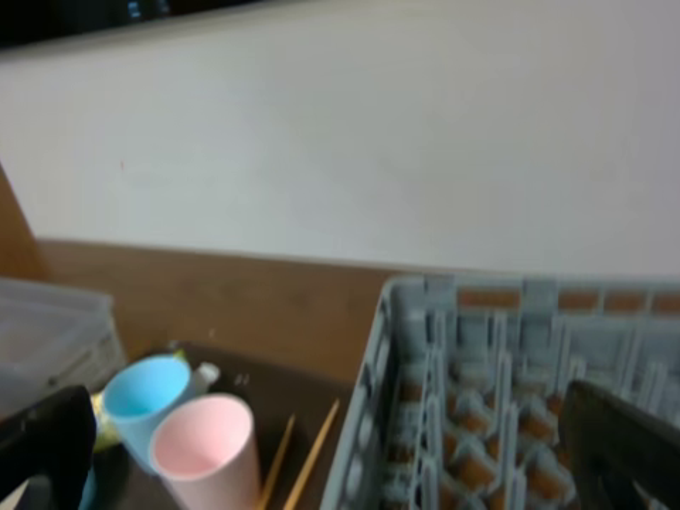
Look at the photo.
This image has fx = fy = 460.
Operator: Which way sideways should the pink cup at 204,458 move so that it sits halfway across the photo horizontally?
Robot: right
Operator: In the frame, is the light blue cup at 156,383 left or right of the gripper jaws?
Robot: left
